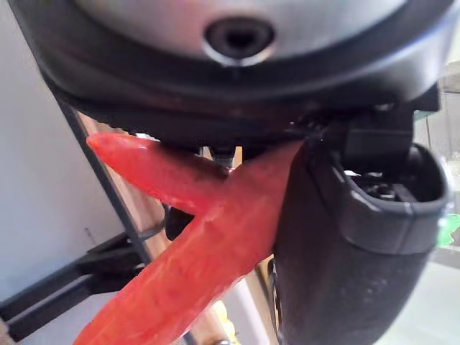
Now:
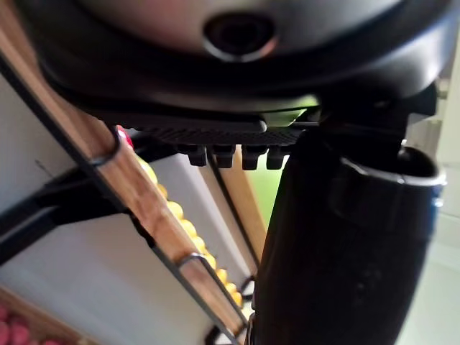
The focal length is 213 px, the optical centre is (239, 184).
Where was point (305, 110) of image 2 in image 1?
on the gripper
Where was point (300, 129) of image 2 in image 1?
on the gripper
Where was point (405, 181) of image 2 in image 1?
moved
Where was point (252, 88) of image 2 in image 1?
on the gripper
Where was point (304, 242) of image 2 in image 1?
on the gripper
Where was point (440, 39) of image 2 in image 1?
on the gripper
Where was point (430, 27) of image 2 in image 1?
on the gripper
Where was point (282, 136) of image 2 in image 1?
on the gripper
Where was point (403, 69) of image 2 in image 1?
on the gripper
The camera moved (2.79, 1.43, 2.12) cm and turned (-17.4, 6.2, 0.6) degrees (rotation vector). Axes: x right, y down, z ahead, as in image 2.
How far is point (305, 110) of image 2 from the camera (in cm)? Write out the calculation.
In image 1: it moves with the camera, so can't triangulate
Depth by eye ~ 5.2 cm
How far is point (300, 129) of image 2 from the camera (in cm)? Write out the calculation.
In image 1: it moves with the camera, so can't triangulate
Depth by eye ~ 7.0 cm
